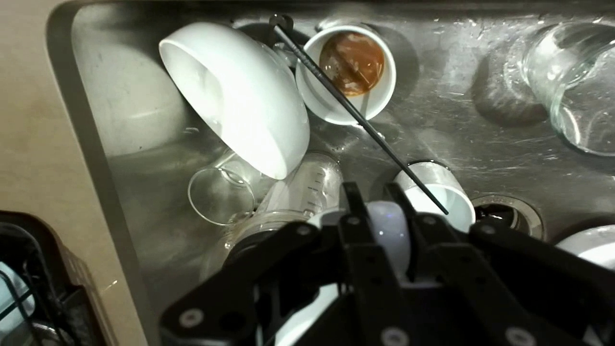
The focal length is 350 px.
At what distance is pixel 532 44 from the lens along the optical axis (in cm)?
33.4

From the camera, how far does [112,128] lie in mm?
288

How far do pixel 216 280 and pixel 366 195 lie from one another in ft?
1.182

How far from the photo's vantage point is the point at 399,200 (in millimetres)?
148

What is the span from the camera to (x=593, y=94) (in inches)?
13.45

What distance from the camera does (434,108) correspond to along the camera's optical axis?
38.4 cm

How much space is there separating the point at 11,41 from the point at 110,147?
3.62 inches

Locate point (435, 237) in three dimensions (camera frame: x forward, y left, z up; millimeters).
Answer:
(117, -42, -21)

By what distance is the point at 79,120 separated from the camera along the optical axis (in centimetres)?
25.0

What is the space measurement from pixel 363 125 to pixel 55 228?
0.912 ft

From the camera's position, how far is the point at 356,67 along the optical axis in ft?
1.174

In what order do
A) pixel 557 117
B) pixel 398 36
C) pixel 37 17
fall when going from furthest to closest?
pixel 398 36 → pixel 557 117 → pixel 37 17

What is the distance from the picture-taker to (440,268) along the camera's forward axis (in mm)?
100

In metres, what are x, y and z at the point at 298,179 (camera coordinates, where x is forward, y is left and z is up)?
(0.348, 0.011, -0.005)

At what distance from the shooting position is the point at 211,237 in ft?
1.428

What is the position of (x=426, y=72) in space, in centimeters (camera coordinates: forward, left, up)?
(36.5, -12.1, 10.5)

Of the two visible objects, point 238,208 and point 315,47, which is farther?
point 238,208

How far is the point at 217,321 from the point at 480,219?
0.431 metres

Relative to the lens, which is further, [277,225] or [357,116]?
[357,116]

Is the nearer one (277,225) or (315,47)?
(277,225)

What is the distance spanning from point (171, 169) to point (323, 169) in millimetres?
163

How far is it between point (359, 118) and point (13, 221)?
0.988 feet

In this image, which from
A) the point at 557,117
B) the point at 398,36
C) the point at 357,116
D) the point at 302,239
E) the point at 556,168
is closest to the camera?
the point at 302,239
